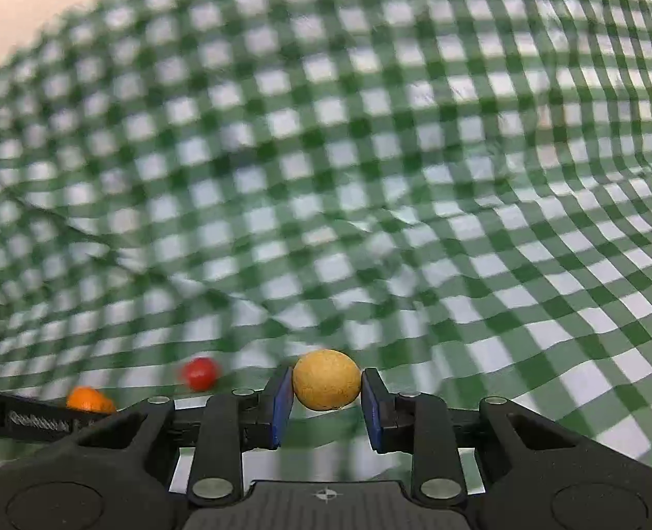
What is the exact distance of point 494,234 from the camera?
40.5 cm

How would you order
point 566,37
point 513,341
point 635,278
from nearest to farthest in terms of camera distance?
point 513,341
point 635,278
point 566,37

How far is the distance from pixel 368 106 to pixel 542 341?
340 mm

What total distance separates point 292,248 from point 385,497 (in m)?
0.40

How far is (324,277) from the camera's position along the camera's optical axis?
409mm

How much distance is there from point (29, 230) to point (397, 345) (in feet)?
1.78

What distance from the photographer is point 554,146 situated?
471 mm

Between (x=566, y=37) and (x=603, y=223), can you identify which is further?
(x=566, y=37)

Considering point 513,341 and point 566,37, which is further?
point 566,37

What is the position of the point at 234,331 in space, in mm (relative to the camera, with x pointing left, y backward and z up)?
(87, -362, -63)

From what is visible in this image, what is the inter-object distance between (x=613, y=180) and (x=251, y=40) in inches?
21.48

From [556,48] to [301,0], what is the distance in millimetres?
366

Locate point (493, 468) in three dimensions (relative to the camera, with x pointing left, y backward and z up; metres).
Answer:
(-0.036, -0.069, -0.043)

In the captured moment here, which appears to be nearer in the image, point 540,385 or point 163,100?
point 540,385

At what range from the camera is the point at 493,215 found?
424 millimetres

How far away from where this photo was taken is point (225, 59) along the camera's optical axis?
1.413 feet

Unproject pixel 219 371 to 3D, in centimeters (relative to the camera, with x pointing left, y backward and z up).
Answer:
(9.4, -32.3, -9.2)

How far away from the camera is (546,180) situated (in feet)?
1.55

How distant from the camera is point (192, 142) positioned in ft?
1.51

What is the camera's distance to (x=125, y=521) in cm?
4.2

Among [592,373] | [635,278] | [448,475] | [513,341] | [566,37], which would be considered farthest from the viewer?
[566,37]

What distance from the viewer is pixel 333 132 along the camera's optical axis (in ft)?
1.53

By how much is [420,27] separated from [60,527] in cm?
54.6
